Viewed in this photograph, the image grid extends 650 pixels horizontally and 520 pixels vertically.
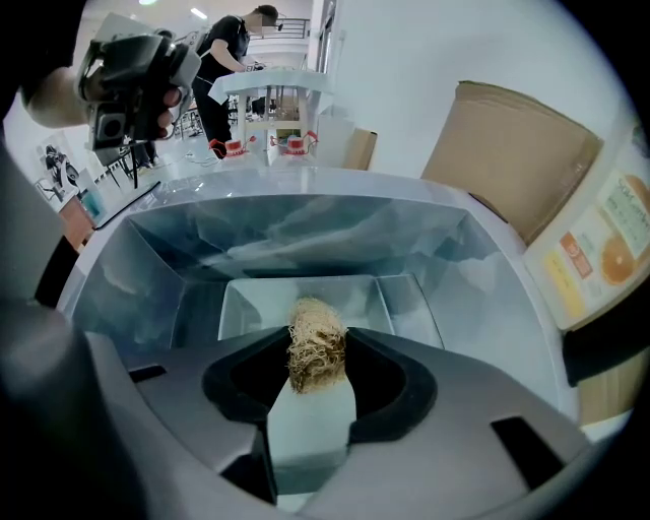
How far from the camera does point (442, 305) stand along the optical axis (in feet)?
0.55

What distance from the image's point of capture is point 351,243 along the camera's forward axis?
0.477ft

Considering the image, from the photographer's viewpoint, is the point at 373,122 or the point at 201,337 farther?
the point at 373,122

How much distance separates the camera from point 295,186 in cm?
10.2

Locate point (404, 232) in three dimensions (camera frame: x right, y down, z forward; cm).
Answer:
(8.3, -2.4, 14.4)

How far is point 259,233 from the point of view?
11.9 centimetres

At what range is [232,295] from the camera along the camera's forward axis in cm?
13.1

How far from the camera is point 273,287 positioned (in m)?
0.15

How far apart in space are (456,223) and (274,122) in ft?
3.62

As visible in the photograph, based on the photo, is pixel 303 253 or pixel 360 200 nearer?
pixel 360 200

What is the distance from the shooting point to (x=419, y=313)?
188mm

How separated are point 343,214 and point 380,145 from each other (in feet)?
2.07

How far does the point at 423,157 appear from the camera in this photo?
1.112 ft

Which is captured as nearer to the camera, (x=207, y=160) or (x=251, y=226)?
(x=251, y=226)

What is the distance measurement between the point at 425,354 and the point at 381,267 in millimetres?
150

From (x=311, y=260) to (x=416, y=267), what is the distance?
0.16 metres

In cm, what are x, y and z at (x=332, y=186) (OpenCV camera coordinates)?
(0.7, -5.1, 10.8)

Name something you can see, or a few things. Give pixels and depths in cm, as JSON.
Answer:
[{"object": "pan", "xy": [265, 300], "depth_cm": 15.1}, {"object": "scrubber", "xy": [315, 330], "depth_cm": 8.5}]
